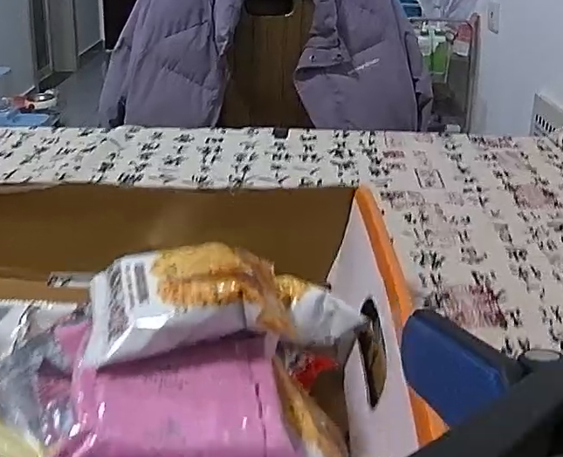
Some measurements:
**Question:** Pick the farther one: the spot at pixel column 1, row 100 or the spot at pixel column 339, row 105.
**Answer:** spot at pixel column 1, row 100

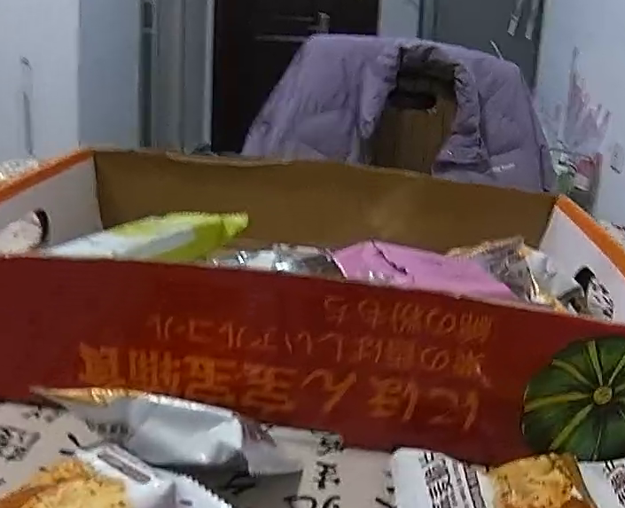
**Question:** Pick the farther one: the spot at pixel column 128, row 74 or the spot at pixel column 311, row 334.
**Answer:** spot at pixel column 128, row 74

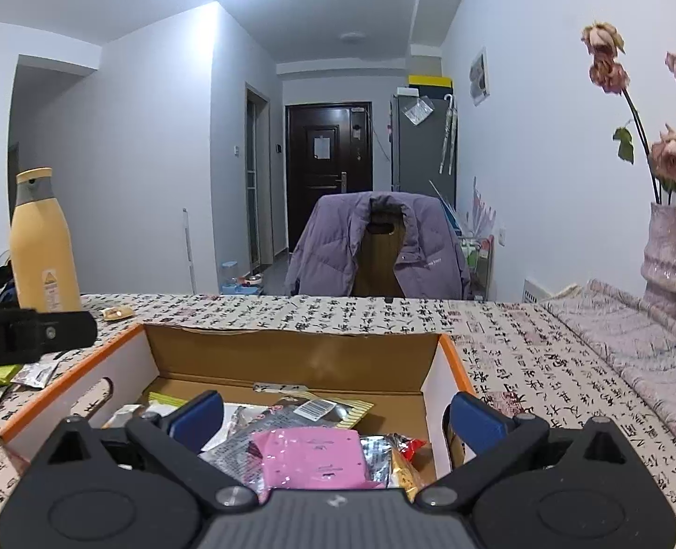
**Question:** Pick the farther one: the spot at pixel column 535, row 301 or the spot at pixel column 290, row 21.
**Answer:** spot at pixel column 290, row 21

